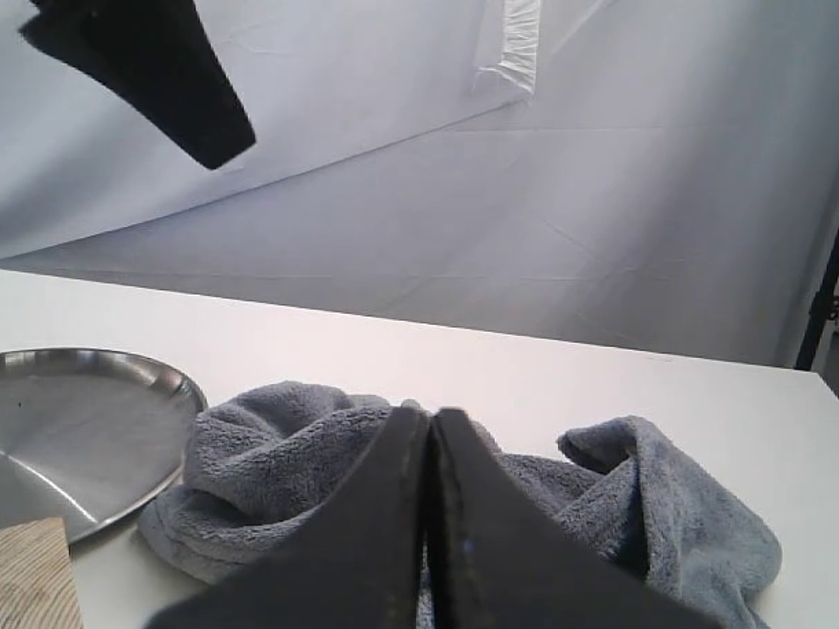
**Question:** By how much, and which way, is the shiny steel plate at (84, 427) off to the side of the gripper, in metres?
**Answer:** Left 0.236 metres.

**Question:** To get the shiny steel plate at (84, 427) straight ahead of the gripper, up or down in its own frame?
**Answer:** Down.

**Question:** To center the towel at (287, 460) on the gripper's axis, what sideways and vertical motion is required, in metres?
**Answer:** Left 0.066 metres, then down 0.123 metres.

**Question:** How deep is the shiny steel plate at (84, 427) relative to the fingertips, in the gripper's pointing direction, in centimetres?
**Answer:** 33.0 centimetres.

